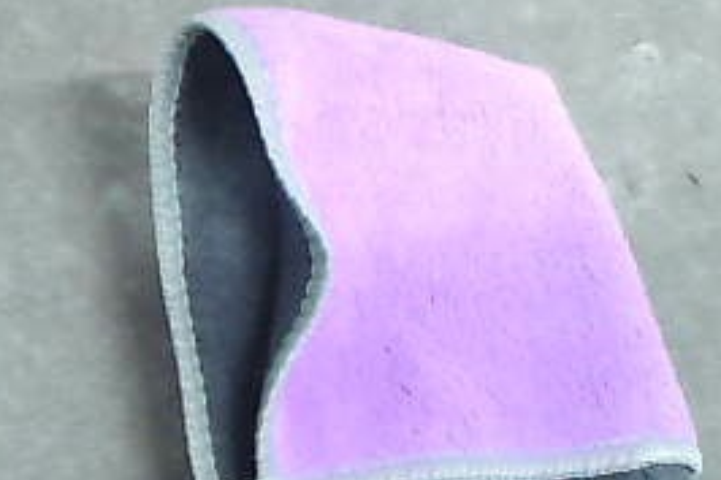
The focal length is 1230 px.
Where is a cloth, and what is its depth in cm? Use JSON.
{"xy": [429, 389], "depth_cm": 26.6}
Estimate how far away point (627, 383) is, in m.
0.286
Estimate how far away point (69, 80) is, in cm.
30.5
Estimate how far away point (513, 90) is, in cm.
30.8
